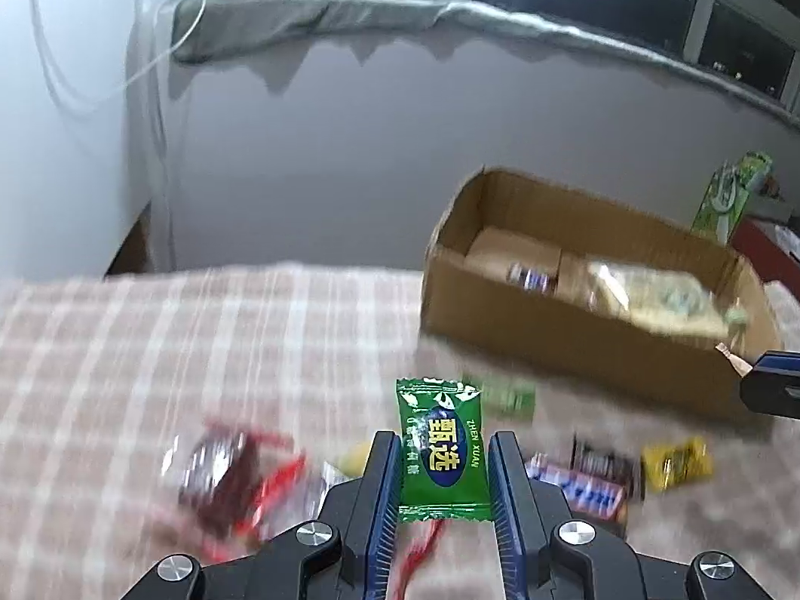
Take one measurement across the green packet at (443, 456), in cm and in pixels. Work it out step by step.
True size ≈ 3.9 cm
Opposite edges: (442, 381), (444, 518)
Size in pixels = √((444 − 442)² + (518 − 381)²) = 137 px
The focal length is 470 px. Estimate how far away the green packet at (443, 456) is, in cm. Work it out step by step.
Distance from the camera = focal length × true size ÷ size in pixels = 470 × 3.9 ÷ 137 = 13.4 cm
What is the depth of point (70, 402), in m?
0.214
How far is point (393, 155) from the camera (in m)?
0.712
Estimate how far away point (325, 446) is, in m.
0.235
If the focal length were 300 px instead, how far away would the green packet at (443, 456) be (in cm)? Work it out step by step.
Distance from the camera = focal length × true size ÷ size in pixels = 300 × 3.9 ÷ 137 = 8.5 cm
